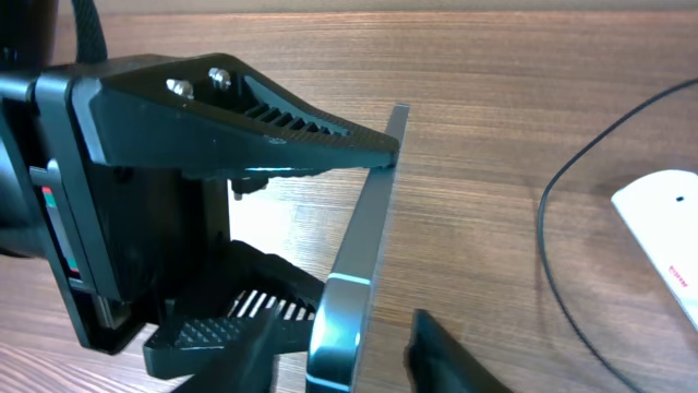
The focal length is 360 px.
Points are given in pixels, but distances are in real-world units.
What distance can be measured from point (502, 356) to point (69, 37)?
77.4cm

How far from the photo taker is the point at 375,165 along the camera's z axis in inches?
4.20

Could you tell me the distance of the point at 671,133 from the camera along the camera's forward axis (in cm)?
34.7

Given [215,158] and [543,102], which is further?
[543,102]

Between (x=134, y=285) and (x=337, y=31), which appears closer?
(x=134, y=285)

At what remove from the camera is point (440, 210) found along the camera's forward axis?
14.43 inches

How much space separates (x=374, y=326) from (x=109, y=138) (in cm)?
30.3

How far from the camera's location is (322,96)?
0.45m

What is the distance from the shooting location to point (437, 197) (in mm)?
372

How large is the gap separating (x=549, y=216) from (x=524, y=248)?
4.1 cm

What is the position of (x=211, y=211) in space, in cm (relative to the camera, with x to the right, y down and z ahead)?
(-5.8, 0.7, 15.1)

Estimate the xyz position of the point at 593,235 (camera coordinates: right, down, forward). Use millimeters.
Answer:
(233, 37, 330)

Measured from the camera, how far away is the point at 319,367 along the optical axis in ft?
0.20

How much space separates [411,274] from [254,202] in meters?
0.20

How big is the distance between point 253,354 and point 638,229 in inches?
14.55

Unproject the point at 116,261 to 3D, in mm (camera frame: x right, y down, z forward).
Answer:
(-69, 20, 105)

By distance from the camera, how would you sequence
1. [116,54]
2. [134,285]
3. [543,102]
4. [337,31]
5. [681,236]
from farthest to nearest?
[116,54], [337,31], [543,102], [681,236], [134,285]

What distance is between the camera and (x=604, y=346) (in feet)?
0.98

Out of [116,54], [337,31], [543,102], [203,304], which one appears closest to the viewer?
[203,304]

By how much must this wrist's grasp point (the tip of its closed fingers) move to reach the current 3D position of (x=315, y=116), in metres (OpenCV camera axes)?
(-0.010, -0.061, 0.024)

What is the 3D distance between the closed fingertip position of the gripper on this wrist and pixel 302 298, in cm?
6.1

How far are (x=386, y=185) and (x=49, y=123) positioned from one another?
0.09 metres

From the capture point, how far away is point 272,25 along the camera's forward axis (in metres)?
0.51

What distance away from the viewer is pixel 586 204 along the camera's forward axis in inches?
13.39

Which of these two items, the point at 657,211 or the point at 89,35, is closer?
the point at 89,35

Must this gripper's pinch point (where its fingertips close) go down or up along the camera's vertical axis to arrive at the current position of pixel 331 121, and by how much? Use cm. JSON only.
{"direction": "up", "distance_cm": 5.9}

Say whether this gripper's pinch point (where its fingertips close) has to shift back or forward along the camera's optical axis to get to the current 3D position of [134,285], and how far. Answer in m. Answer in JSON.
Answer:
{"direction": "forward", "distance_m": 0.020}
